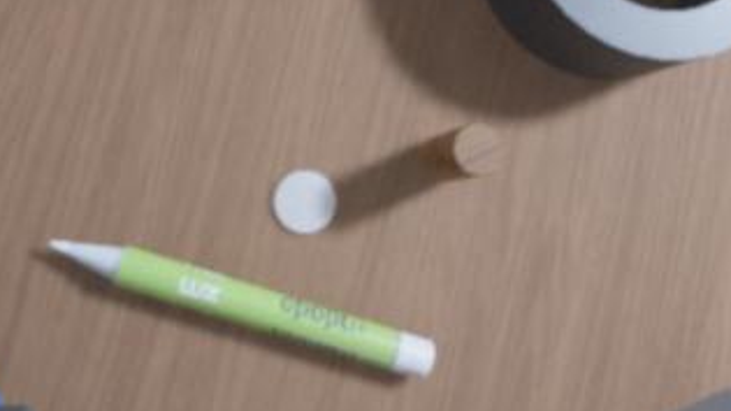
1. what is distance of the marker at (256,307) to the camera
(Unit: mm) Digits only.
328
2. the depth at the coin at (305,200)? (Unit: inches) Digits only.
13.6
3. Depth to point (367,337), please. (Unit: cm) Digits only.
33.7
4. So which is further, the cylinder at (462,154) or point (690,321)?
point (690,321)
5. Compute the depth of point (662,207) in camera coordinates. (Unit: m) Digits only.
0.376
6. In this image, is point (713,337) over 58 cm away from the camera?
no
